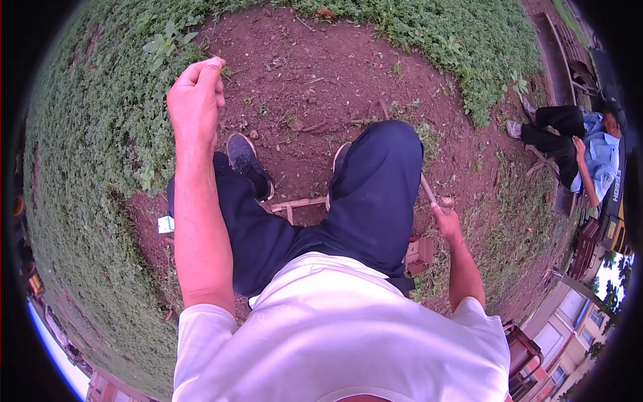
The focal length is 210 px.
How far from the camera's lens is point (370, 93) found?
71.1cm

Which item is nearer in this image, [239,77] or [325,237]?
[325,237]

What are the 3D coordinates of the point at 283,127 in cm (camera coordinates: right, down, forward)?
(-15.7, -26.2, 70.6)

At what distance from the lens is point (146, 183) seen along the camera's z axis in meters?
0.527

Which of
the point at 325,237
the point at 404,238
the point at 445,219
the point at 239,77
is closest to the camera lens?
the point at 404,238

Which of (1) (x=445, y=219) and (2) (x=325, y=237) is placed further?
(1) (x=445, y=219)

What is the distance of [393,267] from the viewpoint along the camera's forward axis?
0.425 m

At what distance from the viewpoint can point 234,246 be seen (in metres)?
0.318

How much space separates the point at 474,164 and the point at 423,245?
0.543 meters

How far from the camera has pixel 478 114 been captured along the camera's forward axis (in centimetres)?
75.7

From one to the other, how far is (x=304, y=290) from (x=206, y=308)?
165mm

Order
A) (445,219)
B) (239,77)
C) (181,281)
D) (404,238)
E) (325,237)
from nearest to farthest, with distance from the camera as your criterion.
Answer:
(181,281)
(404,238)
(325,237)
(445,219)
(239,77)

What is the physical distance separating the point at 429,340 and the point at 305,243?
0.992 ft

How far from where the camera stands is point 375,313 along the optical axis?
26.9cm

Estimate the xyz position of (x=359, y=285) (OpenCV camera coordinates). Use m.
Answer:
(0.057, 0.149, 0.329)

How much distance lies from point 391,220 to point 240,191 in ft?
0.905

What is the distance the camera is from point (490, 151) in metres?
0.919

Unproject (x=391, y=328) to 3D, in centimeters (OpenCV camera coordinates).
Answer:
(8.9, 17.6, 23.1)

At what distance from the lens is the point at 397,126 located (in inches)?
11.87

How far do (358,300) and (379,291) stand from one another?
0.132 feet

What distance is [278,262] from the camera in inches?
16.02

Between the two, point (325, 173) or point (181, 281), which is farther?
point (325, 173)

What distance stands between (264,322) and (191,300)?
0.117 meters
